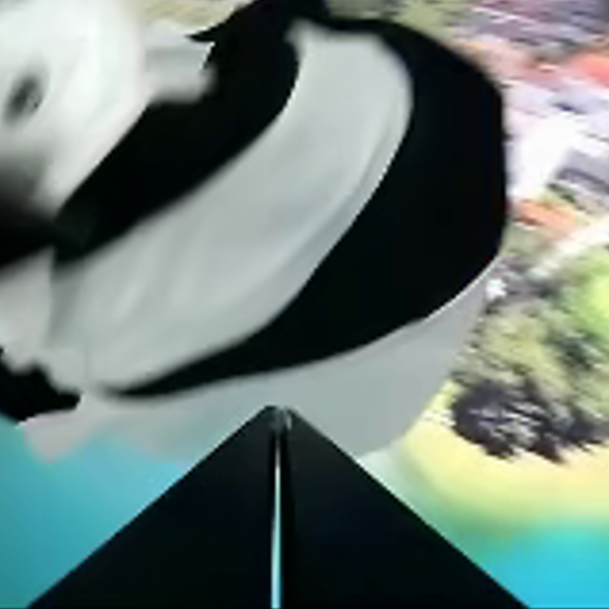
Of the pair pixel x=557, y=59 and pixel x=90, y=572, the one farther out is pixel x=557, y=59.
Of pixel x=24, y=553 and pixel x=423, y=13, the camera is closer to pixel x=24, y=553.
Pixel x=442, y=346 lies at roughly 18 inches from the camera.
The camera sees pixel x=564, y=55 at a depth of 21 inches.
